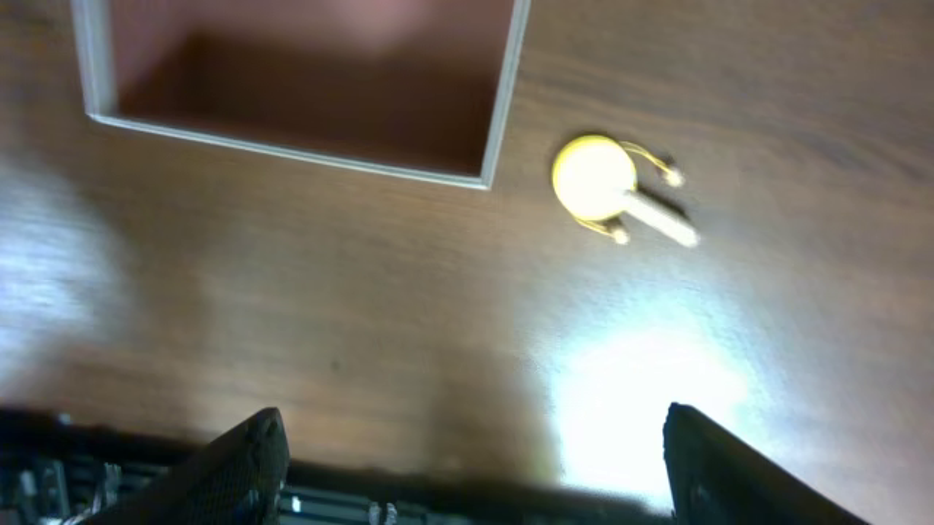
the yellow disc at [594, 168] fingertip range	25.7 cm
